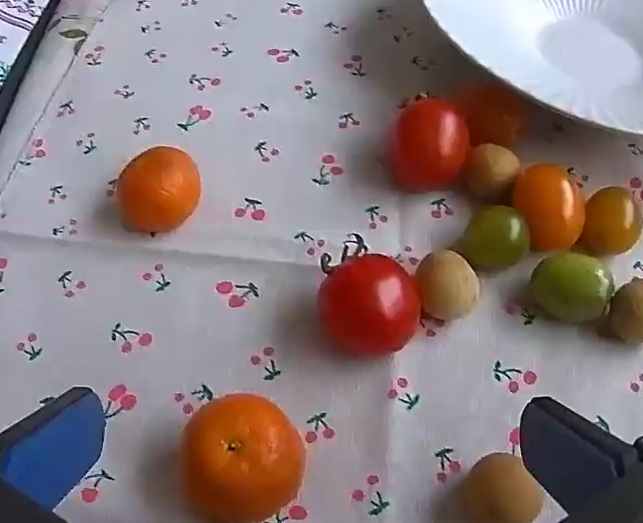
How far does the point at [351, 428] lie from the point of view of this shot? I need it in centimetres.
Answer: 23.5
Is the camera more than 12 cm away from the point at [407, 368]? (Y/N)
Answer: Y.
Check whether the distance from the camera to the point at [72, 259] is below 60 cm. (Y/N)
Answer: Y.
